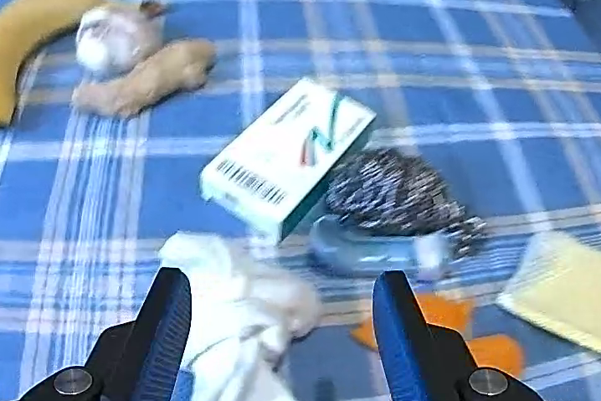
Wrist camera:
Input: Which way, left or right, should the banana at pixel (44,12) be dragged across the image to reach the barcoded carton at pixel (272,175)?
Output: Right
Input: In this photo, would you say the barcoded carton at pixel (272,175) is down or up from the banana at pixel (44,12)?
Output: Down
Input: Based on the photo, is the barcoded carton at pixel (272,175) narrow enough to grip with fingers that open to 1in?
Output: No
